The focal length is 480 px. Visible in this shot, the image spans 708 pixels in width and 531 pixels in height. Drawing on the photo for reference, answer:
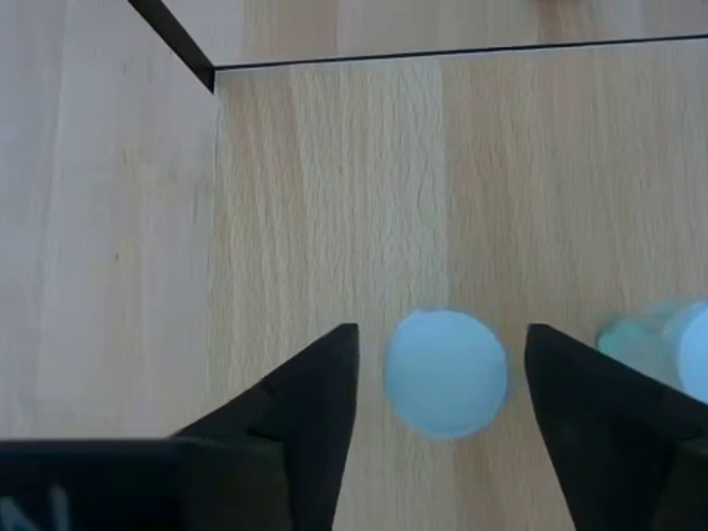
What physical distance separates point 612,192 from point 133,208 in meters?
0.21

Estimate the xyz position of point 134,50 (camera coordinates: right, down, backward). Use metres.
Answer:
(-0.110, -0.108, -0.251)

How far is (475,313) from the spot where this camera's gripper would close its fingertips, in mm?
54

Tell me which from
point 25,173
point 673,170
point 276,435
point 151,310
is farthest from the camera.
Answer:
point 25,173

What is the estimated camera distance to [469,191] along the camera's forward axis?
0.16 m

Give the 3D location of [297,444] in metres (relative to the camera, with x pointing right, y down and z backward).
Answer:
(-0.007, 0.024, -0.065)

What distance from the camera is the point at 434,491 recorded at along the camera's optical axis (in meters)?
0.15

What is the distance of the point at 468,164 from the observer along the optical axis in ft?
0.54

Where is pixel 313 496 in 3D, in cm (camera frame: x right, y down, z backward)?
(-0.6, 3.6, -7.4)

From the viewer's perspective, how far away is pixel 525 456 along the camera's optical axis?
14.8cm

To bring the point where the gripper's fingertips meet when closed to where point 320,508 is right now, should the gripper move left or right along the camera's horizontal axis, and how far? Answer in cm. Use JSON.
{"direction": "left", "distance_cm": 2.6}

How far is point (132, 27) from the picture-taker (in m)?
0.25

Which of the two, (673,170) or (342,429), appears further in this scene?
(673,170)

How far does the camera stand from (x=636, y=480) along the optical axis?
6.0cm

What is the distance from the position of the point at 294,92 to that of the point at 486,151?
0.07 meters

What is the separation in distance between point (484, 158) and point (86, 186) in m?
0.19

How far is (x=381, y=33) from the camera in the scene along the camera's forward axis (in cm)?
22.8

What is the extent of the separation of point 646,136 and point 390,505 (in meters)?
0.15

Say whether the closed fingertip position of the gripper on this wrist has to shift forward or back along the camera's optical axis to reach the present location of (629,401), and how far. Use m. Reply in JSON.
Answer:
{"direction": "back", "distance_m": 0.042}

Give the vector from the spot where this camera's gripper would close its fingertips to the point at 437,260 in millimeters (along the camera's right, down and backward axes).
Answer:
(9, -22, -54)

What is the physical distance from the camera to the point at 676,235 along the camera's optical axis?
0.490 feet

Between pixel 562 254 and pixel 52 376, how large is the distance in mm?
230

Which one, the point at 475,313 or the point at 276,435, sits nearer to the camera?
the point at 276,435

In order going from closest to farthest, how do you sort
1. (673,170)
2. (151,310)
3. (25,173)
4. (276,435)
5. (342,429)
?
(276,435) < (342,429) < (673,170) < (151,310) < (25,173)

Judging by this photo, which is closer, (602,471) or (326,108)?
(602,471)

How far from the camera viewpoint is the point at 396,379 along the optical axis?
3.89 inches

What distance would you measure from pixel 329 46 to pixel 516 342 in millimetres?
166
